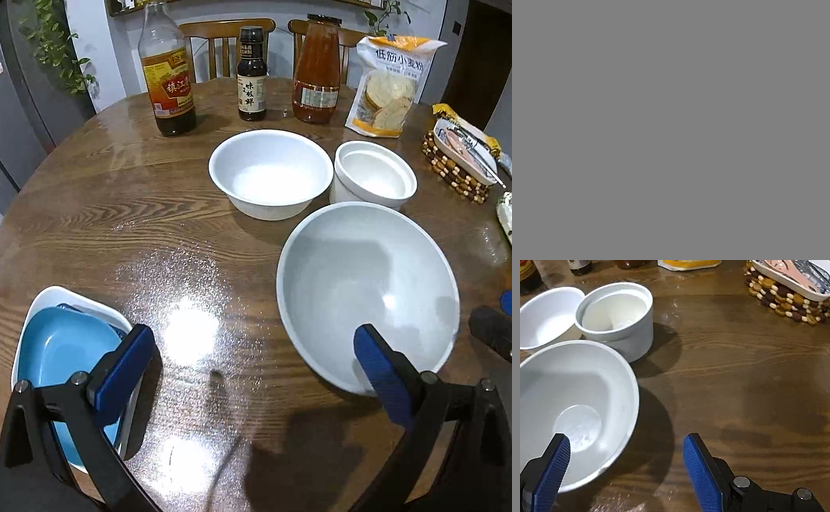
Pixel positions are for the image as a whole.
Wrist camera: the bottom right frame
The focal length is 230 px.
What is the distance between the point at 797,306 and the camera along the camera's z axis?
276mm

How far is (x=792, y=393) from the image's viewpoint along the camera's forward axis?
9.02 inches

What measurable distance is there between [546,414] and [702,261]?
0.325 m

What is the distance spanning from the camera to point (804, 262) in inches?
10.99

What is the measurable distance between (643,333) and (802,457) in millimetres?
203

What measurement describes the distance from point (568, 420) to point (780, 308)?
30.7cm

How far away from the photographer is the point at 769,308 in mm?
301

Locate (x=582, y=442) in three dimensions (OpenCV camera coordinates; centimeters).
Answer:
(-9.0, 5.7, 20.7)

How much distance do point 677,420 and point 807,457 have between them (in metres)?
0.140

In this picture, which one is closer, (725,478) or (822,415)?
(725,478)

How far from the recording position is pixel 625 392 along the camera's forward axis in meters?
0.190

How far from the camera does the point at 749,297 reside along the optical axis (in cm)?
31.4

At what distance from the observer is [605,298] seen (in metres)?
0.243

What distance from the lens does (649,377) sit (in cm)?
24.5

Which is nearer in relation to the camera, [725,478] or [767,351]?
[725,478]

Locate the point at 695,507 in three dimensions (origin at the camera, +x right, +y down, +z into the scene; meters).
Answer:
(0.022, 0.103, 0.177)
